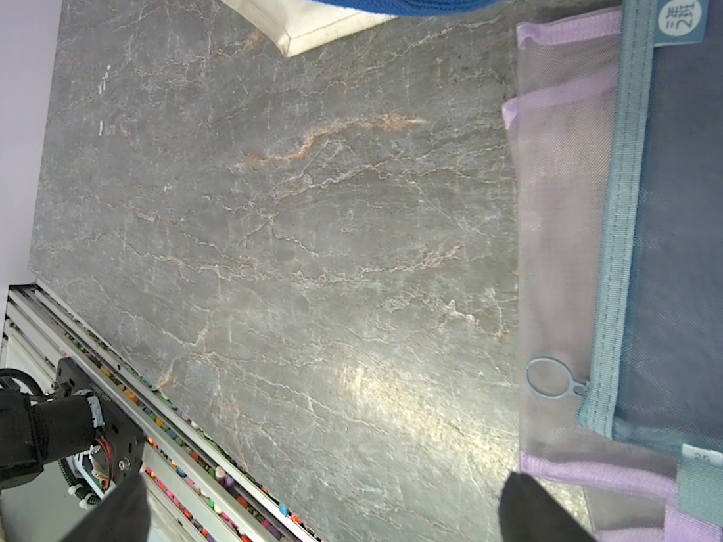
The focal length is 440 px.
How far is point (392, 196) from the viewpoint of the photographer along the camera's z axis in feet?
0.991

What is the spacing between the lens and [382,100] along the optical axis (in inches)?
11.97

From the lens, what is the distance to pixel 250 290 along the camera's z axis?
375 mm

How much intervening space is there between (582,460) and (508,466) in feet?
0.132

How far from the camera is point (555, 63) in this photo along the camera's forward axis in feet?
0.771

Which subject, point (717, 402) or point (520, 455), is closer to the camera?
point (717, 402)

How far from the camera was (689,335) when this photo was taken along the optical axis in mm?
223

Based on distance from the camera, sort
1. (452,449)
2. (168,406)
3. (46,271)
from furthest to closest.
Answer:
1. (46,271)
2. (168,406)
3. (452,449)

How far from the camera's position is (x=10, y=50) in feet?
1.791

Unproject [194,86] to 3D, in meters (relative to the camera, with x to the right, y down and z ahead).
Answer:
(-0.164, -0.168, 0.411)

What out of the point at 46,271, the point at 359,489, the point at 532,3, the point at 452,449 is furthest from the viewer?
the point at 46,271

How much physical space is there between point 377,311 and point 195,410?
0.739 feet

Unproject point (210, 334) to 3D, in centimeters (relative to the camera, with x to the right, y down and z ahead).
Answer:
(-14.2, 5.5, 40.3)

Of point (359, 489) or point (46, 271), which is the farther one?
point (46, 271)

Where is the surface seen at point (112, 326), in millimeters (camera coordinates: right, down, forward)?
(-294, 60, 497)

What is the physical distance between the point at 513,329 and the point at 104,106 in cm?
50.8

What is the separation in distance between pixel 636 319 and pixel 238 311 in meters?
0.285

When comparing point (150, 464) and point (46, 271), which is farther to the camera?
point (46, 271)

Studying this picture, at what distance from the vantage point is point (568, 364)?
245mm

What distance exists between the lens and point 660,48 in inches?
8.55

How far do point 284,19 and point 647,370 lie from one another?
308 mm

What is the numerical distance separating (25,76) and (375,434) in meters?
0.650

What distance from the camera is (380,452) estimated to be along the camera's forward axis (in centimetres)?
31.1
